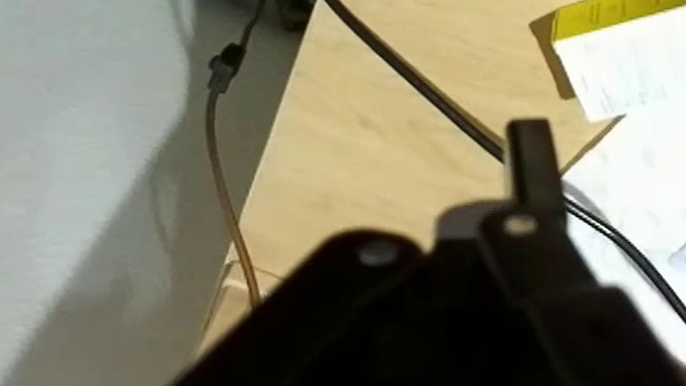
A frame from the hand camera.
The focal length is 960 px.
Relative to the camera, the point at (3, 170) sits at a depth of 0.986 metres.
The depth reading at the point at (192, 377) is 0.103 metres.
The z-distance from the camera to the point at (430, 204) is 0.586 metres.
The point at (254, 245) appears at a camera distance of 0.650 metres.
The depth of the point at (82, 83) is 1.092 metres.
